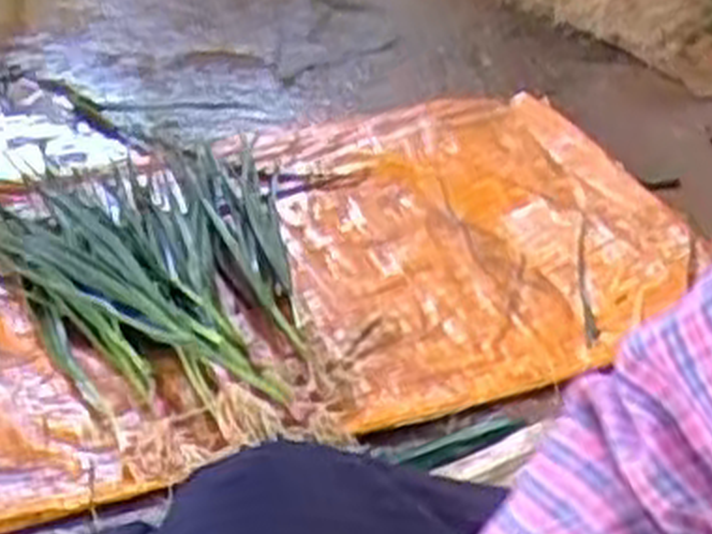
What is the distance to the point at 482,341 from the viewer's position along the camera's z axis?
1082 millimetres

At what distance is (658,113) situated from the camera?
1.44m

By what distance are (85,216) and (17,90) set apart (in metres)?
0.35

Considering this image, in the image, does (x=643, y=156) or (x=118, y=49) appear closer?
(x=643, y=156)

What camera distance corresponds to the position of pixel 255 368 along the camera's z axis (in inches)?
38.37

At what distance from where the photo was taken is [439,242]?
1.20 meters

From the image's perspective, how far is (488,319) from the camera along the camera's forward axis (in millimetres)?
1108

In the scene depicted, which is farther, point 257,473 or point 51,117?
point 51,117

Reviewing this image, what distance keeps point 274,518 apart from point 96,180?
0.85 metres

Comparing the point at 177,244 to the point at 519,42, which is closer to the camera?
the point at 177,244

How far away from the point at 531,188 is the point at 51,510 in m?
0.64

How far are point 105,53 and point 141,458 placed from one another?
0.74 meters

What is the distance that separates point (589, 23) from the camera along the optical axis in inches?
63.23

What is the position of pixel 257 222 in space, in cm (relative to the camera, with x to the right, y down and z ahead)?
(-10.2, -4.7, 123.9)

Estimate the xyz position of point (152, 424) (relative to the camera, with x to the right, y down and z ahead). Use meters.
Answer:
(-0.161, 0.125, 0.940)

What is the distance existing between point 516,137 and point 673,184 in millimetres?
176

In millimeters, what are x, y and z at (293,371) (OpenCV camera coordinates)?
(-52, 87, 997)

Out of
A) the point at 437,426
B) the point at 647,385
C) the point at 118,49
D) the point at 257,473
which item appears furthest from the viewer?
the point at 118,49

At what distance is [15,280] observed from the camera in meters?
1.11

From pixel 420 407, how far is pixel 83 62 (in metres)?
0.74

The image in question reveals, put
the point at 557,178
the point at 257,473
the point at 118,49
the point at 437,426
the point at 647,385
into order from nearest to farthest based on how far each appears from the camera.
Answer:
1. the point at 647,385
2. the point at 257,473
3. the point at 437,426
4. the point at 557,178
5. the point at 118,49

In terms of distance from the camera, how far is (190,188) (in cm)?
127.5

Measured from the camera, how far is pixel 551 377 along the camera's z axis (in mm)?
1044
